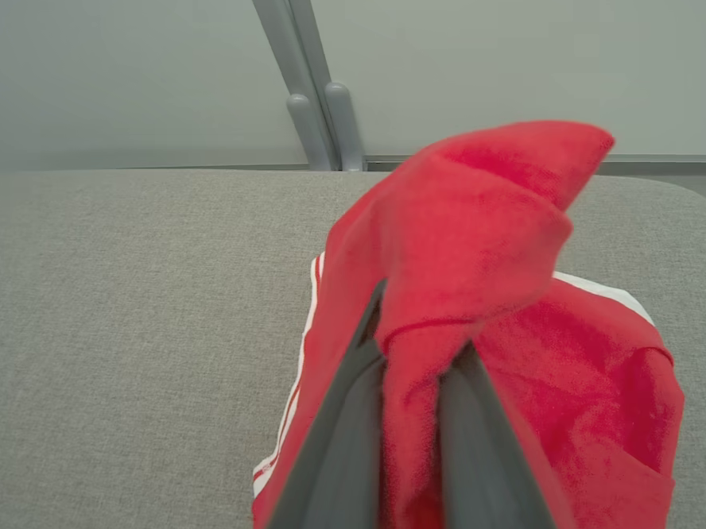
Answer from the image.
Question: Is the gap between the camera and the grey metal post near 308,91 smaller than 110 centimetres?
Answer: yes

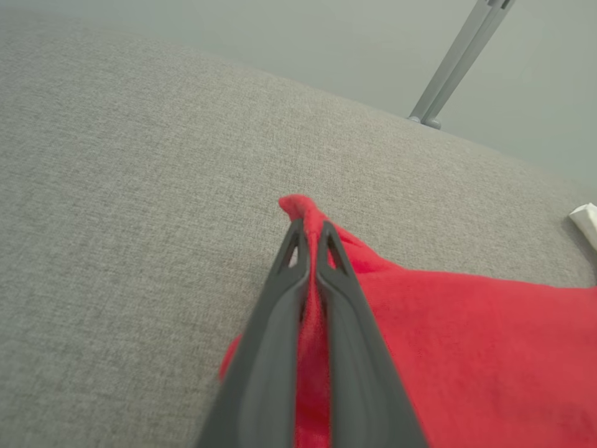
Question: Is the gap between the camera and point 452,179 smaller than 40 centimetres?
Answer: yes

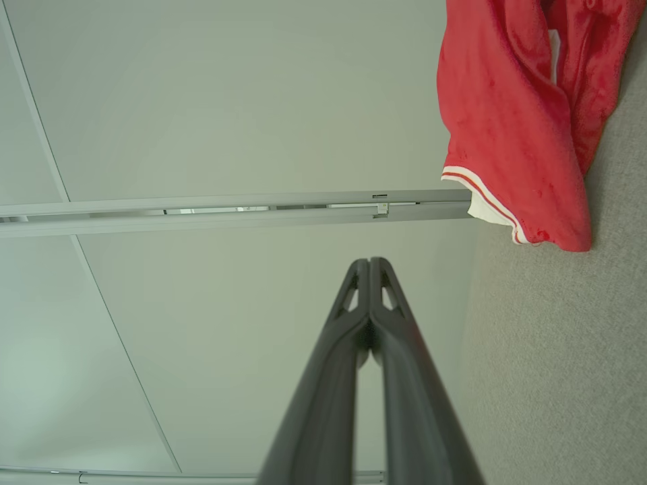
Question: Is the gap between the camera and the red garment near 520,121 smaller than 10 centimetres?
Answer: no

